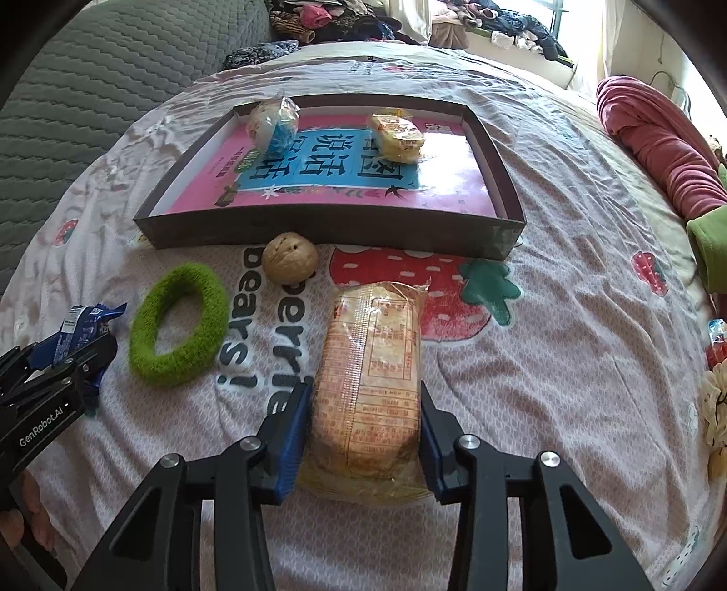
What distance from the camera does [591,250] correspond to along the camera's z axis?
0.169m

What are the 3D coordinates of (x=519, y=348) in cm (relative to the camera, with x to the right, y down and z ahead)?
(8.6, 1.8, 13.3)

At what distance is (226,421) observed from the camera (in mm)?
115

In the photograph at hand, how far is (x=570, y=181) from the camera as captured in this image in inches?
8.68

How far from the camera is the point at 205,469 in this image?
6.1cm

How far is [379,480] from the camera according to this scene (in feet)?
0.275

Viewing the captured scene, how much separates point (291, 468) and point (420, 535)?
0.218 ft

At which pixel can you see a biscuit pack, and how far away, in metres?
(370, 382), 0.096 metres

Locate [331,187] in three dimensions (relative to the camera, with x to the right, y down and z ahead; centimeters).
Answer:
(-2.4, -9.9, 19.9)

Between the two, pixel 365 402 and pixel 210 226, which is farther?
pixel 210 226

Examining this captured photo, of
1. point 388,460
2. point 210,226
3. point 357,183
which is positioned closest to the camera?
point 388,460

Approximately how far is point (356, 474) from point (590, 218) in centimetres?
28.9

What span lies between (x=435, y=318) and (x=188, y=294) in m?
0.153

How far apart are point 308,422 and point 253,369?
0.051m

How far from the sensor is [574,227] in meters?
0.183

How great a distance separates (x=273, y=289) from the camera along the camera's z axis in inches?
6.19

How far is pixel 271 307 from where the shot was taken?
0.151 meters

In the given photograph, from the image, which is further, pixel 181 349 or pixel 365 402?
pixel 181 349
